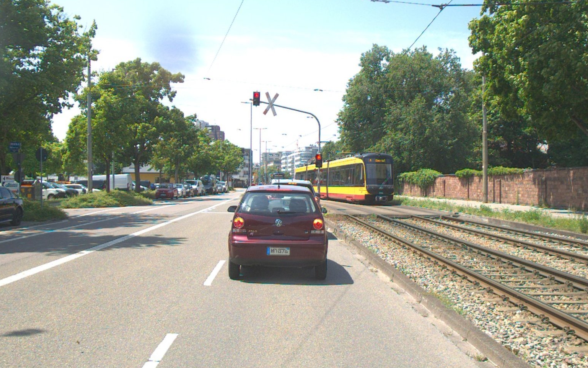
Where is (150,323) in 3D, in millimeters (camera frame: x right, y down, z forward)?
(-1559, 1448, 6707)

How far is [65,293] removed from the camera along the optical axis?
27.4 ft

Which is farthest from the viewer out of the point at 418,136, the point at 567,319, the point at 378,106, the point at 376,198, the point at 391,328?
the point at 378,106

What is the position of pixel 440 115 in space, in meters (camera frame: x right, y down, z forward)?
(17.38, -7.69, 73.53)

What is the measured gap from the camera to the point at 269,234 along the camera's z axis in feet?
31.4

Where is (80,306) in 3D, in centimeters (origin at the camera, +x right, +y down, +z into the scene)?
(-259, 142, 746)

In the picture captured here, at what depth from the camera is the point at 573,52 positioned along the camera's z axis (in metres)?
24.8

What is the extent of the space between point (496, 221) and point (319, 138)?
42.9 feet

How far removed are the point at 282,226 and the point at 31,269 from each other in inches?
174

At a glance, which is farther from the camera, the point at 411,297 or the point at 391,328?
the point at 411,297

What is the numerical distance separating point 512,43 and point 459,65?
5346 centimetres

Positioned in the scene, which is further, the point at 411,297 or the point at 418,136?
the point at 418,136

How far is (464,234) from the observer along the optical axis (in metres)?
19.4

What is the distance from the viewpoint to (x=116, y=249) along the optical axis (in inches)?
547

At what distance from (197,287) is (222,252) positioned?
4541 millimetres

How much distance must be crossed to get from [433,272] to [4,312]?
23.6 ft

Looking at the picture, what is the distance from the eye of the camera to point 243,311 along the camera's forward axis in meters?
7.53

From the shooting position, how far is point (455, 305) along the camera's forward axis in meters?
7.53

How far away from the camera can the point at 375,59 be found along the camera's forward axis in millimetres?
78557

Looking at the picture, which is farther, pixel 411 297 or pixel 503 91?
pixel 503 91

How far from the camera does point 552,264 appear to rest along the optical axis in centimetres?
1255

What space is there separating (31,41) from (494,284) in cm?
2237

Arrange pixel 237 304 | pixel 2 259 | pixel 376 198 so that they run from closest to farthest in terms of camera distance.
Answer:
1. pixel 237 304
2. pixel 2 259
3. pixel 376 198
